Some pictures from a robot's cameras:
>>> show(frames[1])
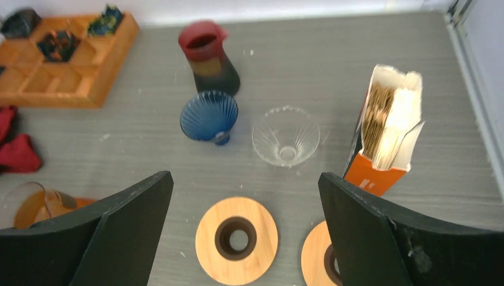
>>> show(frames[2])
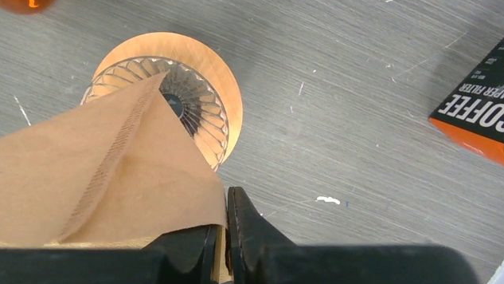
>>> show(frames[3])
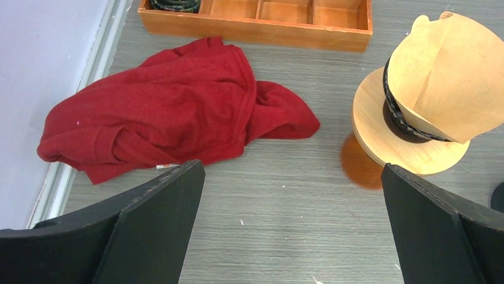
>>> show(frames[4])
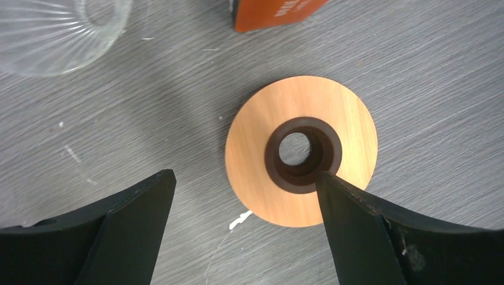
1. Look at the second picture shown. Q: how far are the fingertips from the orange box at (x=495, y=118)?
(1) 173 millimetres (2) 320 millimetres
(2) 320 millimetres
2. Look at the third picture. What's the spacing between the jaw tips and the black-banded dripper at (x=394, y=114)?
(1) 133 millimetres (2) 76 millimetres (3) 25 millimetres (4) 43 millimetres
(1) 133 millimetres
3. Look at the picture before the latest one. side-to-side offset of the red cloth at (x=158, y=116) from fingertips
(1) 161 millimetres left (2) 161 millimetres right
(1) 161 millimetres left
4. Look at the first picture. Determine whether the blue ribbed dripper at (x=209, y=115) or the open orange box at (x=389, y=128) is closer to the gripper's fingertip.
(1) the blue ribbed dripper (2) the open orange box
(2) the open orange box
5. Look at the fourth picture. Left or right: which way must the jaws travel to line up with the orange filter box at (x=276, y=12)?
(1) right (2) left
(1) right
